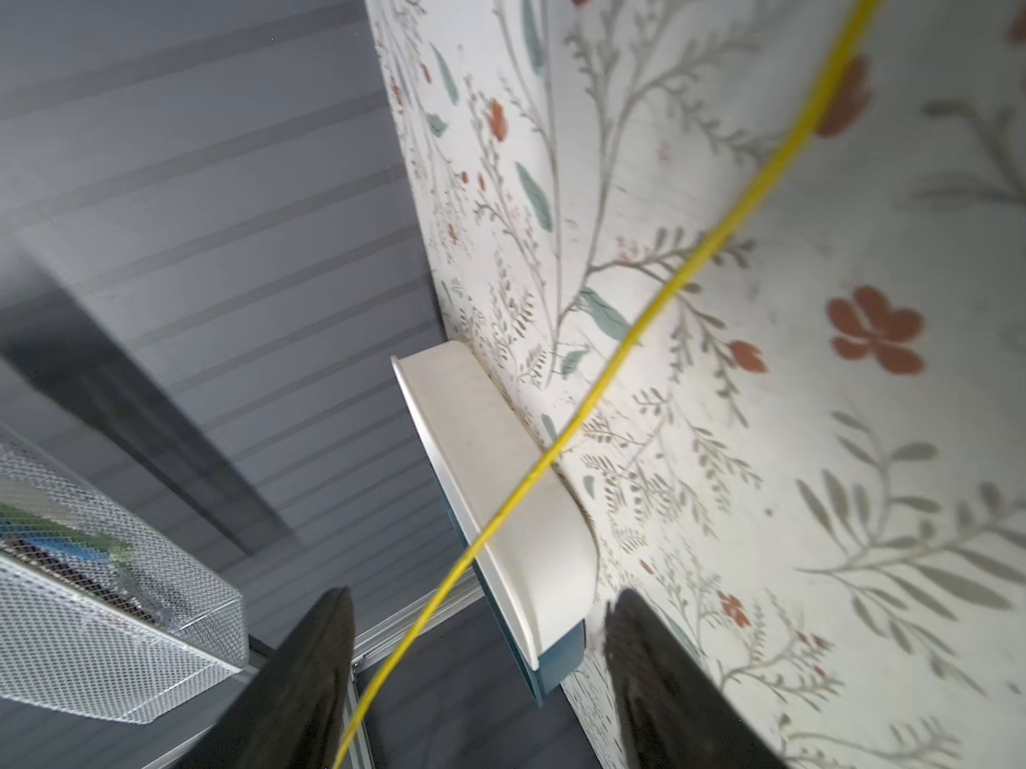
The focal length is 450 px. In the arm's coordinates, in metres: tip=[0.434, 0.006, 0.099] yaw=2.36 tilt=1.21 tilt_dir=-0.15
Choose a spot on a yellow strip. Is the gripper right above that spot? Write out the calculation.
Yellow strip: pixel (832, 83)
Where the gripper would land: (786, 437)
Error right in the picture ≈ -0.039 m (measured in the arm's xy plane; from this camera angle, the point appears right of the landing spot)
Error up in the picture ≈ 0.064 m
Picture right, in the arm's axes = (cos(yaw), sin(yaw)) = (cos(2.36), sin(2.36)) = (-0.710, 0.704)
Picture up, in the arm's axes = (-sin(yaw), cos(yaw)) = (-0.704, -0.710)
Move = error right × picture right + error up × picture up = -0.039 × (-0.710, 0.704) + 0.064 × (-0.704, -0.710) = (-0.017, -0.073) m
New position = tip + move = (0.434, 0.006) + (-0.017, -0.073) = (0.417, -0.067) m
Length of the move = √((-0.017)² + (-0.073)²) = 0.075 m
Lined up (within 0.02 m)? 0.075 ≥ 0.02, so no
